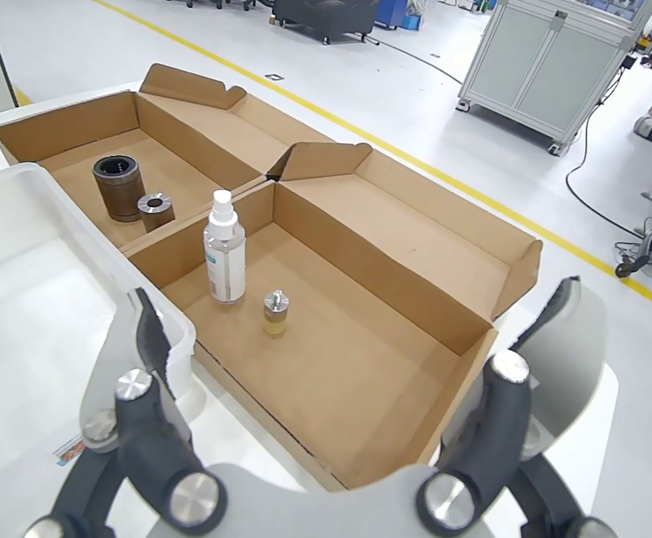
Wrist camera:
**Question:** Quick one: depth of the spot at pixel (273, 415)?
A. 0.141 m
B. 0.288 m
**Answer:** B. 0.288 m

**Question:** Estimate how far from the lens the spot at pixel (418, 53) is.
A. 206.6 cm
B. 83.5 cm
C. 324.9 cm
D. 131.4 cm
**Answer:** C. 324.9 cm

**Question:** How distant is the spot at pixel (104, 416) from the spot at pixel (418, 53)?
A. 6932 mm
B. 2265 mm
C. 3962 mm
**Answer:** C. 3962 mm

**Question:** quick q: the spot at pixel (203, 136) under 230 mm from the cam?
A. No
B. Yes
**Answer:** A. No

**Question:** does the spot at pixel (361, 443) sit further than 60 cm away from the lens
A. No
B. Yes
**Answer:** A. No

